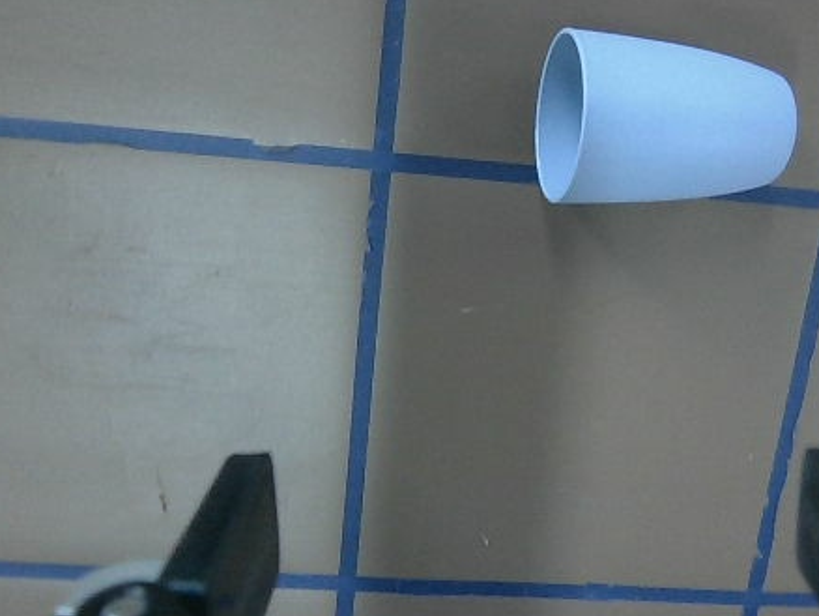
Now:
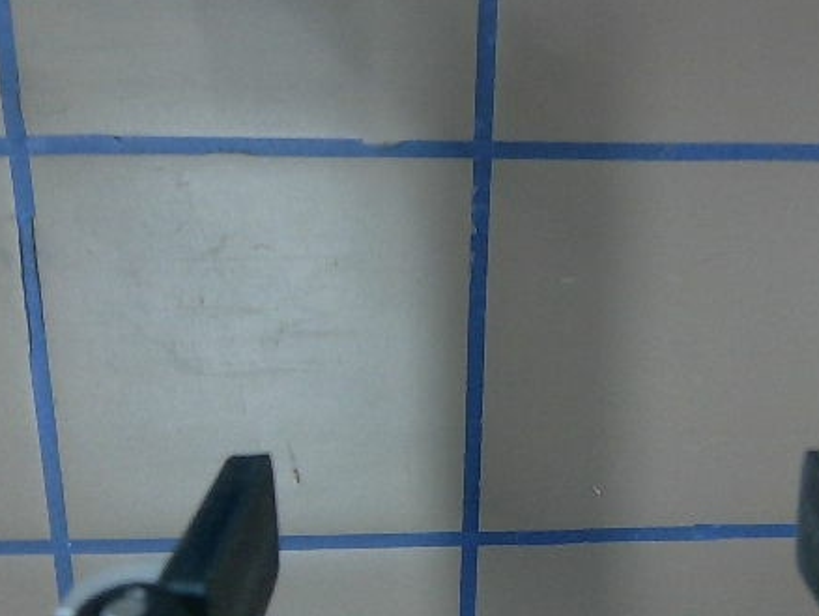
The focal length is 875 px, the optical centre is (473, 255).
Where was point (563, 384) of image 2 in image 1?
[457, 421]
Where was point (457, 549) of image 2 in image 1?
[331, 594]
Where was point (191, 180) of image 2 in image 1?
[65, 171]
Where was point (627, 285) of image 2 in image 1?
[530, 318]
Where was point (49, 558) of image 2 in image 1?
out of view
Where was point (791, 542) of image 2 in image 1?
[695, 608]
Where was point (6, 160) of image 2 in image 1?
out of view
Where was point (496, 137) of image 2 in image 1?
[397, 149]
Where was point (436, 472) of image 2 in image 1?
[314, 507]
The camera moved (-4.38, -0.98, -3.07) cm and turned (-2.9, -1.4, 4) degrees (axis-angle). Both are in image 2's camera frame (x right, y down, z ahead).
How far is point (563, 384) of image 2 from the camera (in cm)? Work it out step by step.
Same point in image 1: (457, 421)
Lens distortion: small
Without the rotation = (457, 421) rotated by (2.9, 1.4, -4) degrees = (488, 376)
Shift in x = 488 − 563 = -75 px
Pixels from centre = 488 − 473 = 15 px
Depth = (focal length × move right − pixels from centre × move ahead) / shift = (875 × (-4.38) − 15 × (-3.07)) / (-75) = (-3832.5 − (-46.05)) / (-75) = -3786.45 / (-75) = 50.5 cm
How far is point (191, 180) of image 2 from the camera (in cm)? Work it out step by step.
Same point in image 1: (65, 171)
Lens distortion: small
Without the rotation = (65, 171) rotated by (2.9, 1.4, -4) degrees = (82, 155)
Shift in x = 82 − 191 = -109 px
Pixels from centre = 82 − 473 = -391 px
Depth = (focal length × move right − pixels from centre × move ahead) / shift = (875 × (-4.38) − (-391) × (-3.07)) / (-109) = (-3832.5 − 1200.37) / (-109) = -5032.87 / (-109) = 46.2 cm
